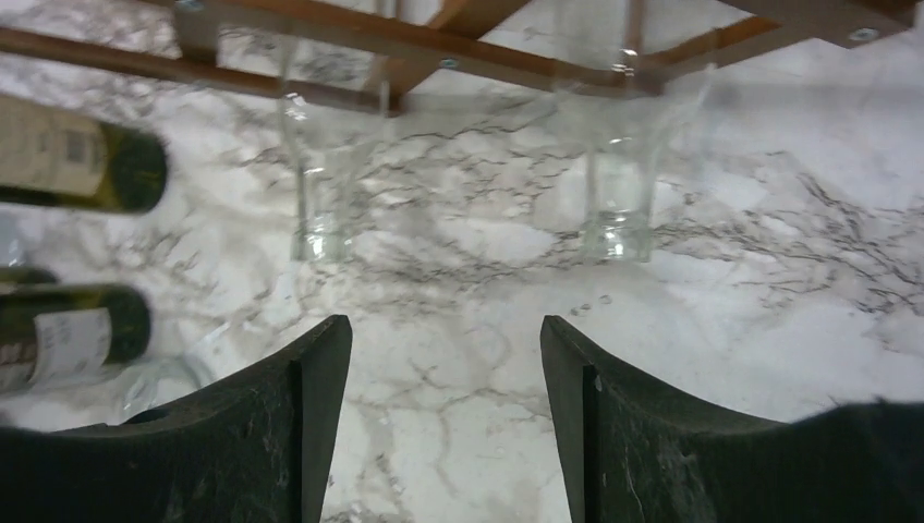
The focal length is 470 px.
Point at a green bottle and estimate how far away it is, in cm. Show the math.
Position in the image: (82, 162)
Endpoints: (77, 209), (85, 116)
Size in pixels = sqrt((85 - 77)**2 + (209 - 116)**2) = 93 px
Physical size ~ 6.7 cm
Depth = focal length * physical size / size in pixels = 470 * 6.7 / 93 = 33.9 cm
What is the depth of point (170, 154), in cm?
39.1
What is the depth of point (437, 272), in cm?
30.6
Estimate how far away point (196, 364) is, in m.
0.380
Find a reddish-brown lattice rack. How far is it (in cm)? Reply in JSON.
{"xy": [848, 22], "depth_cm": 15.6}
